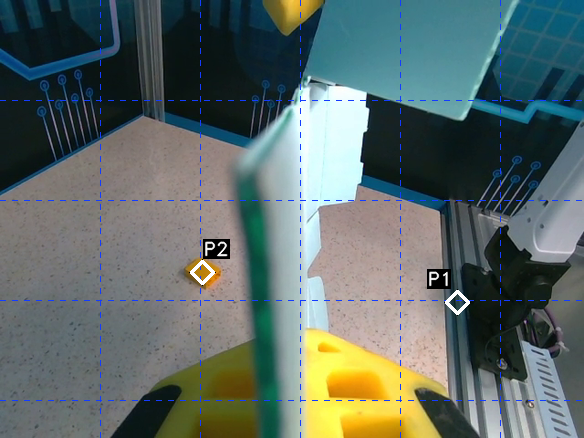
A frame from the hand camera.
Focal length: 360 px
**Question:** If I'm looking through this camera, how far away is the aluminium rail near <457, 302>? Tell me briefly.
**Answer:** The aluminium rail near <457, 302> sits about 0.542 m away.

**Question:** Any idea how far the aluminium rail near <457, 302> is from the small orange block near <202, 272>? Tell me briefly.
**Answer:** About 0.385 m.

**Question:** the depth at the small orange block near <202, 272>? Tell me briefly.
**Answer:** Looks like 0.487 m.

